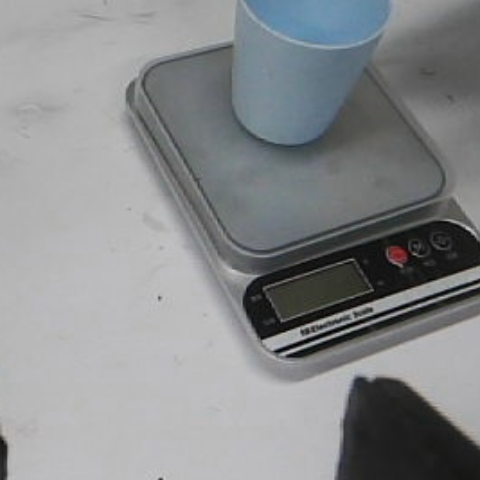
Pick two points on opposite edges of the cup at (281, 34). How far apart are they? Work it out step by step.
Physical span: about 6.9 cm
Edges: (238, 13), (361, 74)
Span in pixels = sqrt((361 - 238)^2 + (74 - 13)^2) = 137 px
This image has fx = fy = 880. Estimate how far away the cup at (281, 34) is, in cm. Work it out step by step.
Depth = focal length * physical span / span in pixels = 880 * 6.9 / 137 = 44.3 cm
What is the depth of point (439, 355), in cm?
45.8
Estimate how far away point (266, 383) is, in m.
0.436
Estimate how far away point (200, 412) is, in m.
0.423
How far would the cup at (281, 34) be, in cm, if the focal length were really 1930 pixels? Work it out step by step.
Depth = focal length * physical span / span in pixels = 1930 * 6.9 / 137 = 97.2 cm
